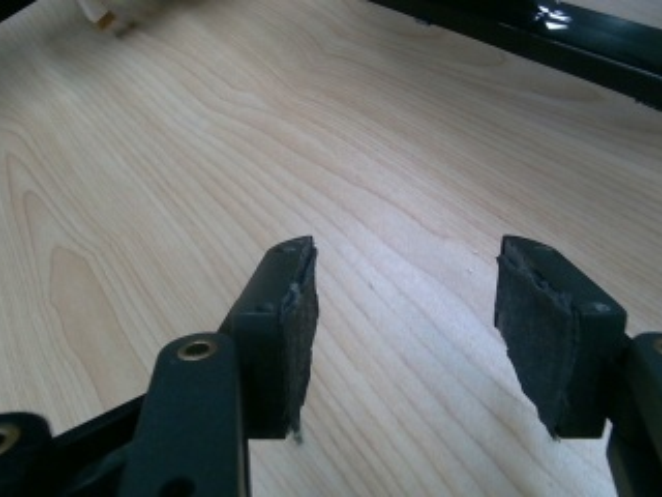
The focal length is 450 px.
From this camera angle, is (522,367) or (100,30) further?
(100,30)

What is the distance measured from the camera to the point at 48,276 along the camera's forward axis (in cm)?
22.9

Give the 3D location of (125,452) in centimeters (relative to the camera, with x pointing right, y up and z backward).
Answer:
(-2.8, -2.8, -6.4)

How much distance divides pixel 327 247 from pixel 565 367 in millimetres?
124

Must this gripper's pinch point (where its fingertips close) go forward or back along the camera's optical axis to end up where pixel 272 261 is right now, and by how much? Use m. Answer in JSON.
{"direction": "back", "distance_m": 0.020}

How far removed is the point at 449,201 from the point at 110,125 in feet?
0.72

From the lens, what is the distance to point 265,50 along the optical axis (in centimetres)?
28.0

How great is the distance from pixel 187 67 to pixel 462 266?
230 millimetres

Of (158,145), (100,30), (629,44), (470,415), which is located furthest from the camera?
(100,30)

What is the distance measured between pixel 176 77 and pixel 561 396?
0.959ft

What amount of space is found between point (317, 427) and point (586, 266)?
0.348ft

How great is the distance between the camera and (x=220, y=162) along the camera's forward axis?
236mm

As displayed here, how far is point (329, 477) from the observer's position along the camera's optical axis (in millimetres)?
139

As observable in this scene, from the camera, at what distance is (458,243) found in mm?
168

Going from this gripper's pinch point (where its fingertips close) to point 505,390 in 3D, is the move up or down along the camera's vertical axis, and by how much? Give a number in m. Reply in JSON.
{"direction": "down", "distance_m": 0.038}

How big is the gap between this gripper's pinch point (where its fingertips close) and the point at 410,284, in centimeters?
5.5

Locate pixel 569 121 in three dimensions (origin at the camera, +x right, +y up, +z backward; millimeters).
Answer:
(101, 54, -181)

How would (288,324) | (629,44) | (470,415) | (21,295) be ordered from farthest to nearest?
(21,295) → (629,44) → (470,415) → (288,324)

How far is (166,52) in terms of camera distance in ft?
1.03

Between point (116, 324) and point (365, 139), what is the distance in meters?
0.14

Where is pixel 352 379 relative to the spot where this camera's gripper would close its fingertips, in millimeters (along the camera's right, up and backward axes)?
(-11, -38, -42)

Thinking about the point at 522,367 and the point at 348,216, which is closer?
the point at 522,367

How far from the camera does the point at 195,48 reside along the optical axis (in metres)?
0.31

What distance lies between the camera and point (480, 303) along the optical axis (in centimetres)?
15.2

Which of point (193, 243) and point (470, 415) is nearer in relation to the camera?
point (470, 415)

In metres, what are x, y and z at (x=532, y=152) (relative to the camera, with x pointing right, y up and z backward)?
(0.084, 0.040, -0.179)

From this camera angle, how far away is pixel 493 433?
130 millimetres
